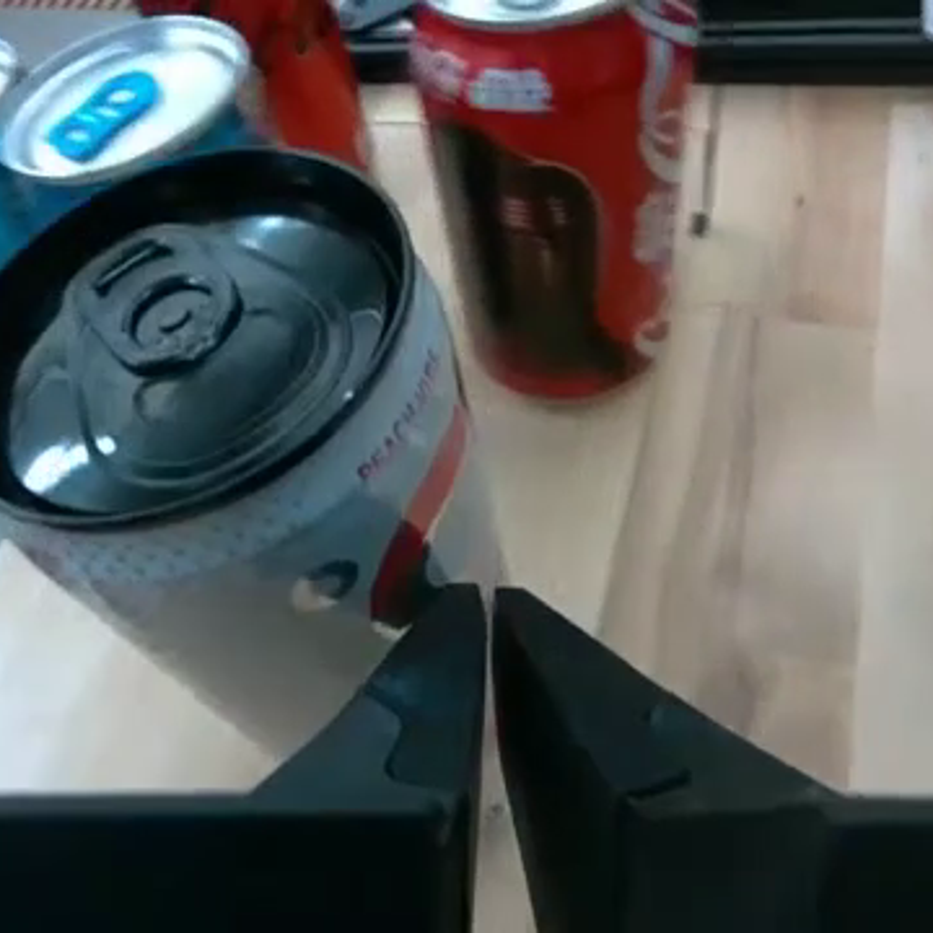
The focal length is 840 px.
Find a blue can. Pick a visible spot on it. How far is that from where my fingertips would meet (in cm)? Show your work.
Where the fingertips would meet: at (487, 621), depth ≈ 11.0 cm
Blue can: at (133, 99), depth ≈ 16.2 cm
Forward = object depth - fingertip depth = 16.2 - 11.0 = 5.2 cm
Right of the fingertips ≈ -6.3 cm
Down from the fingertips ≈ -9.2 cm
Total distance = √(forward² + right² + down²) = √(5.2² + (-6.3)² + (-9.2)²) = 12.3 cm
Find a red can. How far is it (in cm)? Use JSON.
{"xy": [553, 79], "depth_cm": 17.5}
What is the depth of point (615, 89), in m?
0.177
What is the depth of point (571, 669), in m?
0.079
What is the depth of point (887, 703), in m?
0.240
